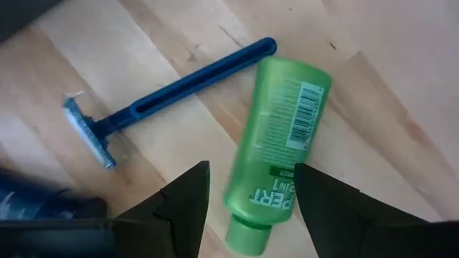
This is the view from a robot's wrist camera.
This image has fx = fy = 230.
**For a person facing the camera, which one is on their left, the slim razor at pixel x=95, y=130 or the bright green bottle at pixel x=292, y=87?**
the bright green bottle

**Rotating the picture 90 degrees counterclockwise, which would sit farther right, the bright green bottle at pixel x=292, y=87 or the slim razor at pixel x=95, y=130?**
the slim razor

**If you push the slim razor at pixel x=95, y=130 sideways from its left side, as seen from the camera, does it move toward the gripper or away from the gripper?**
toward the gripper

